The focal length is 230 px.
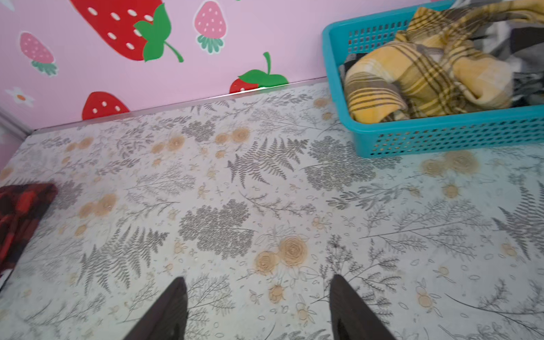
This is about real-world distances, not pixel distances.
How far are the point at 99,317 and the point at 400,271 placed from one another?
0.416m

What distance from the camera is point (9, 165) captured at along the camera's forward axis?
0.566 metres

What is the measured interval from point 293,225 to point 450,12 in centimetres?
41.6

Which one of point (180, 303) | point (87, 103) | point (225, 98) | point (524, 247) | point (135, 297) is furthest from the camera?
point (87, 103)

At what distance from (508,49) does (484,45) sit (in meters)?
0.041

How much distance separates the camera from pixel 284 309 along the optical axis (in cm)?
29.8

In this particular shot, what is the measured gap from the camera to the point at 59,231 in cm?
42.4

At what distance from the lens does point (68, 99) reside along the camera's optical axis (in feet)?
1.912

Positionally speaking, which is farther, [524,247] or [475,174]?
[475,174]

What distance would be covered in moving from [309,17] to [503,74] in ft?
1.018

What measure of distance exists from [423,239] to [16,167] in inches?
35.00

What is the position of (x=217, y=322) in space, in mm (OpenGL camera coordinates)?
(-71, -183, -302)

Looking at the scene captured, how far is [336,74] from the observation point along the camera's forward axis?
355mm

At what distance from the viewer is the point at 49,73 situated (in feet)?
1.728

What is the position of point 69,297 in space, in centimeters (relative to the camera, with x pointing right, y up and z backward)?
(-31.6, -18.6, -35.1)

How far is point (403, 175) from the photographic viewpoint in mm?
365

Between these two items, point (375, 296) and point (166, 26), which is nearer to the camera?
point (375, 296)

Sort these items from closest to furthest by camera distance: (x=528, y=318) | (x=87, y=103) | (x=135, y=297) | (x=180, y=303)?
1. (x=180, y=303)
2. (x=528, y=318)
3. (x=135, y=297)
4. (x=87, y=103)

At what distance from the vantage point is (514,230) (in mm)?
303

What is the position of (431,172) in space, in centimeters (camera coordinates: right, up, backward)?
(23.6, -0.2, -35.9)

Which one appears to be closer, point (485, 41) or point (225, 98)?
point (485, 41)

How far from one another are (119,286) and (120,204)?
5.78 inches

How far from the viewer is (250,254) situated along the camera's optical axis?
340 millimetres
